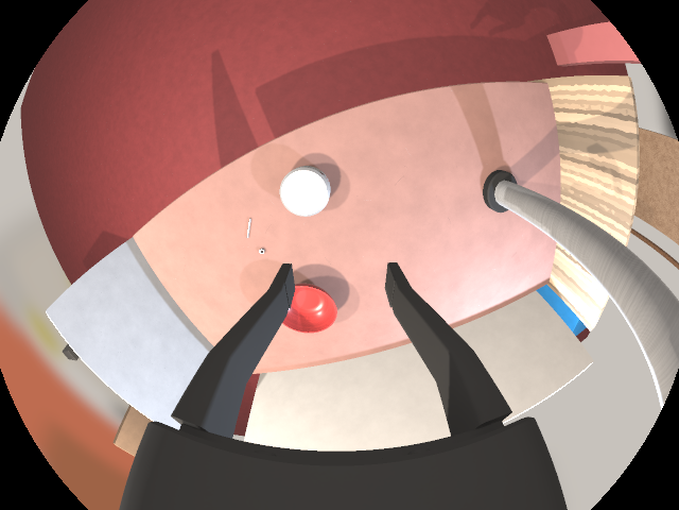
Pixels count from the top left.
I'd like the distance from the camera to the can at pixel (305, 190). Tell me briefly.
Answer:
The can at pixel (305, 190) sits about 351 mm away.
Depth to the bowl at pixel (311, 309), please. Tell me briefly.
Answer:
That's 513 mm.
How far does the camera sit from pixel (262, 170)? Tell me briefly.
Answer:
I'd estimate 366 mm.
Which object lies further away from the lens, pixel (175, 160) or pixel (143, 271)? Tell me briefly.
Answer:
Pixel (175, 160).
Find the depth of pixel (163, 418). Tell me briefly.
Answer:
Its depth is about 399 mm.
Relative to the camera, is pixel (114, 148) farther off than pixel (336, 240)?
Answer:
yes
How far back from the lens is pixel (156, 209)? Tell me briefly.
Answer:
1275 mm.
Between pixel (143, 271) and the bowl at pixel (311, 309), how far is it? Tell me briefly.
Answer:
About 603 mm apart.
